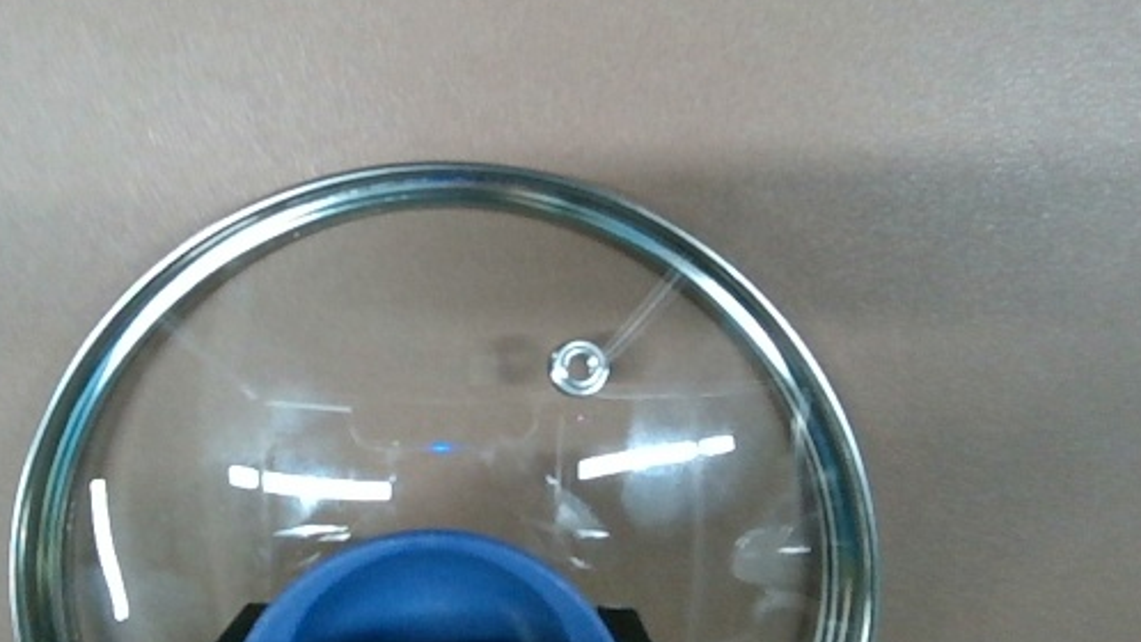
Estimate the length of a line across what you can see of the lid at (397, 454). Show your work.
Real size ~ 16.4 cm
Edge pixels: (34, 441), (863, 472)
Size in pixels = sqrt((863 - 34)**2 + (472 - 441)**2) = 830 px
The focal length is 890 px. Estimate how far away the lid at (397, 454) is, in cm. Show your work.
Depth = focal length * real size / size in pixels = 890 * 16.4 / 830 = 17.6 cm
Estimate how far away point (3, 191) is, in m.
0.174
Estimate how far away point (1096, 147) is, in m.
0.171
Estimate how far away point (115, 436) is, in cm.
17.8
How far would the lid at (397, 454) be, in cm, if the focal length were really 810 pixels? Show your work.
Depth = focal length * real size / size in pixels = 810 * 16.4 / 830 = 16.0 cm
